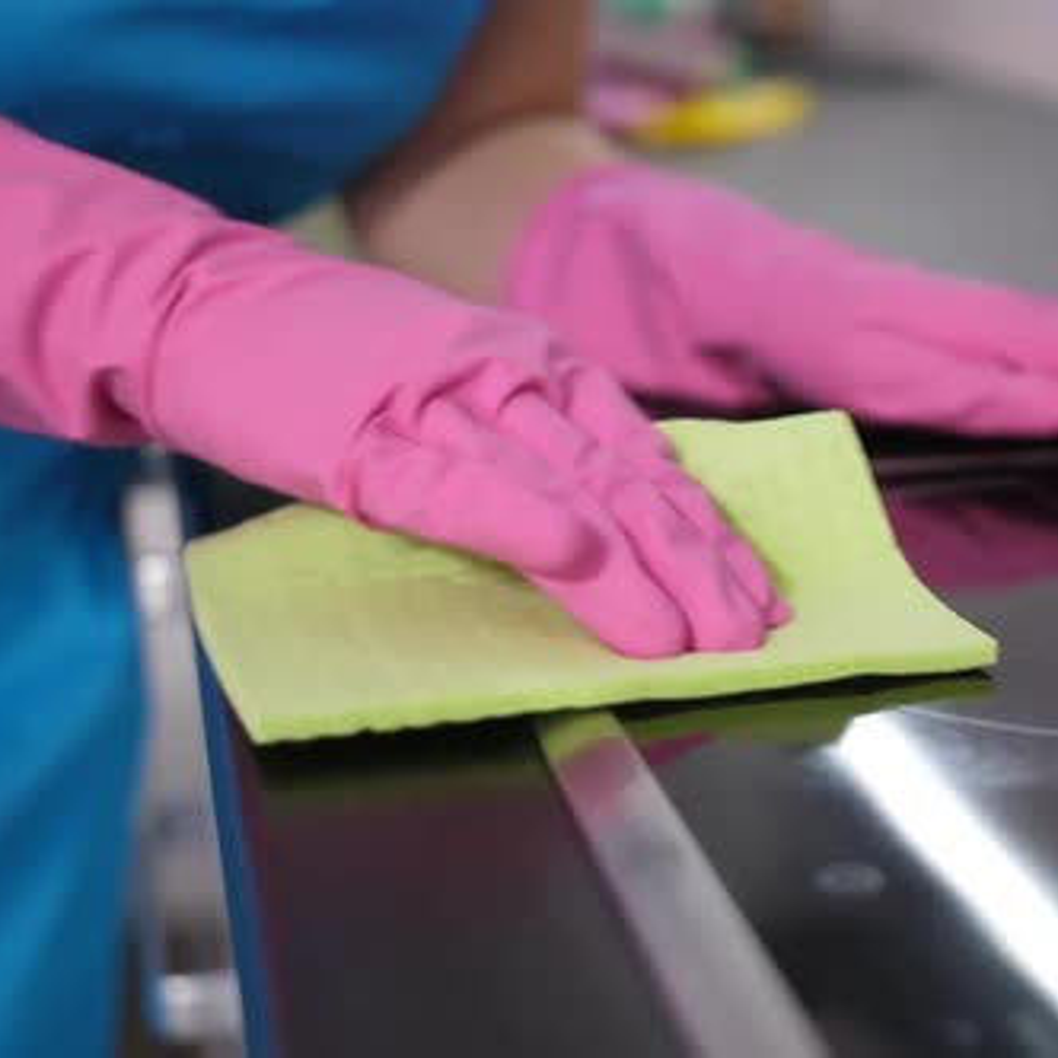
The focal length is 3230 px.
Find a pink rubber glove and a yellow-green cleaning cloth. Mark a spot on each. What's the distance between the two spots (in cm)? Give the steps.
Pink rubber glove: pixel (862, 326), depth ≈ 88.2 cm
Yellow-green cleaning cloth: pixel (517, 648), depth ≈ 69.2 cm
Difference in the image plane ≈ 11.1 cm
Depth difference = 88.2 - 69.2 = 19.0 cm
Straight-line distance = √(difference in the image plane² + depth difference²) = √(11.1² + 19.0²) = 22.0 cm
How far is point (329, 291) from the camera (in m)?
0.761
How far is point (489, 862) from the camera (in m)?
0.621
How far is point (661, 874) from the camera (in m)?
0.613
